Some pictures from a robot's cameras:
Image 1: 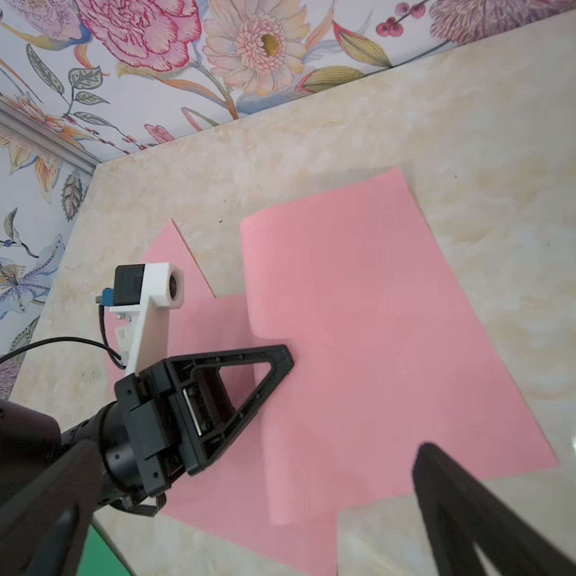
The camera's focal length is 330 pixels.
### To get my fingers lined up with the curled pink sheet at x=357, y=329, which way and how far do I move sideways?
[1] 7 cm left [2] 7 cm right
2

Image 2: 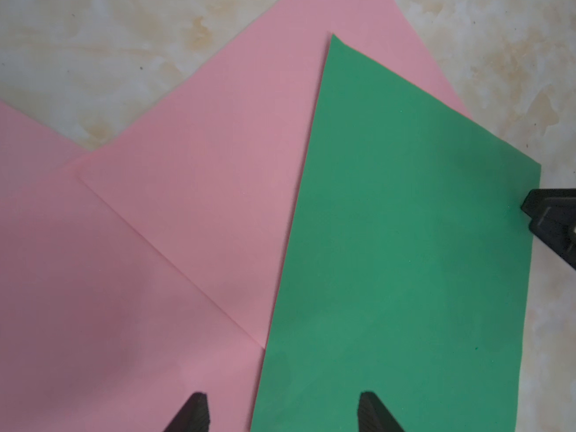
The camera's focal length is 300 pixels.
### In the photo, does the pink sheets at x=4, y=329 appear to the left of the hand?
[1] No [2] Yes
2

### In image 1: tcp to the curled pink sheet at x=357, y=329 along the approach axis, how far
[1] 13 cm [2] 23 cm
1

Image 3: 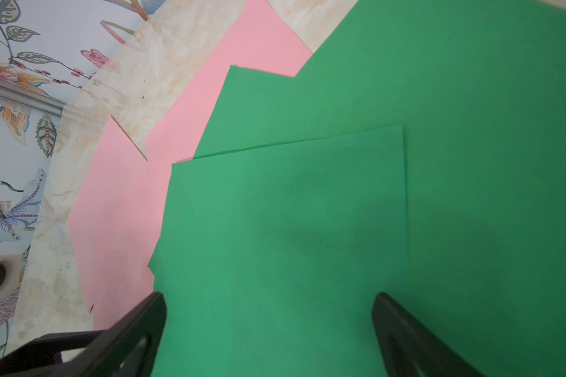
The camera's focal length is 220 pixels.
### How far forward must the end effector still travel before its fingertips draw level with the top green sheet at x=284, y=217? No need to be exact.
5 cm

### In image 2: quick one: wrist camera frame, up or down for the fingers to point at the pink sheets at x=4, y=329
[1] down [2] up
2

